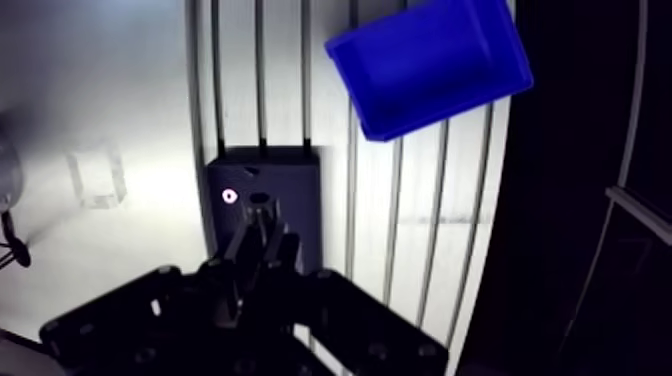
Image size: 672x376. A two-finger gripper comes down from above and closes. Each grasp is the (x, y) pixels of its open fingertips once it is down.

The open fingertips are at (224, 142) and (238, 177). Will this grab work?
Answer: Yes

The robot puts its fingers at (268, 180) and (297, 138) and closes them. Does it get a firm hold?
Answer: Yes

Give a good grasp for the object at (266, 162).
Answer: [[252, 146], [260, 173]]

